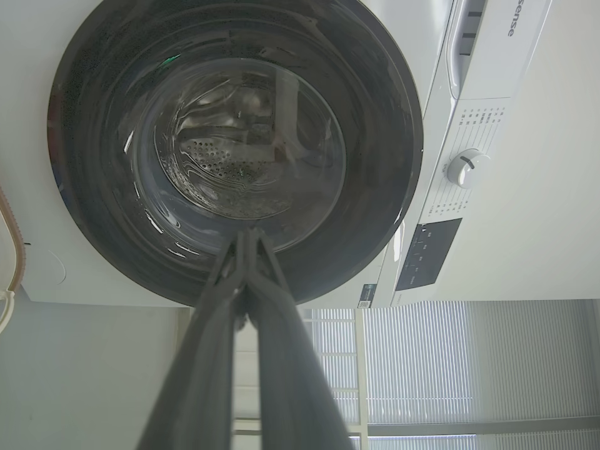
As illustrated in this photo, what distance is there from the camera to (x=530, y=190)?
1.826 feet

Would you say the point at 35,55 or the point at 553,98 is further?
the point at 553,98

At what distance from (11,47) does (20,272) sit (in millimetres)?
314

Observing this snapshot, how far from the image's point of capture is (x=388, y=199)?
1.484 ft

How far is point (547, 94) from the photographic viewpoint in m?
0.457

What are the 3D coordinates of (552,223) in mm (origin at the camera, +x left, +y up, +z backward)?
(-458, 3, -610)

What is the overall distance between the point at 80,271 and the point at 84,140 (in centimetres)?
29.4

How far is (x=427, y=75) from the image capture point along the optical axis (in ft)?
1.327

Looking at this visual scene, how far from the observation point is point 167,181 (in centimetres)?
48.4

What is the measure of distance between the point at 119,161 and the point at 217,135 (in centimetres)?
14.5

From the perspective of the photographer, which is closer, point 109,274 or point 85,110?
point 85,110

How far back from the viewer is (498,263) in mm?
656

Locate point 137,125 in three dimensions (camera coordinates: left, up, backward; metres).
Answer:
(0.227, 0.140, -0.399)

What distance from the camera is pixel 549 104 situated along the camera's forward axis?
18.37 inches

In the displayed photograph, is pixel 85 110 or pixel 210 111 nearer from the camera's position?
pixel 85 110

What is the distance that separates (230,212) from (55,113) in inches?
11.36

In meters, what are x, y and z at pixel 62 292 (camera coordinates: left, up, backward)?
(0.477, -0.137, -0.560)

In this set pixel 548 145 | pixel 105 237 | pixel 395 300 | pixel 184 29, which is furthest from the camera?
pixel 395 300

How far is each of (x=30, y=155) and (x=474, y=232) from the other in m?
0.743

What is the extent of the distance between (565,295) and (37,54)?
1.088m

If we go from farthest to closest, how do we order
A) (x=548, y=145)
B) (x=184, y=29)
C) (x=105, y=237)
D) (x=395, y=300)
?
1. (x=395, y=300)
2. (x=548, y=145)
3. (x=105, y=237)
4. (x=184, y=29)

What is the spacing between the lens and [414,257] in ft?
1.930

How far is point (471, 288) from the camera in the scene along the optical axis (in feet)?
2.275
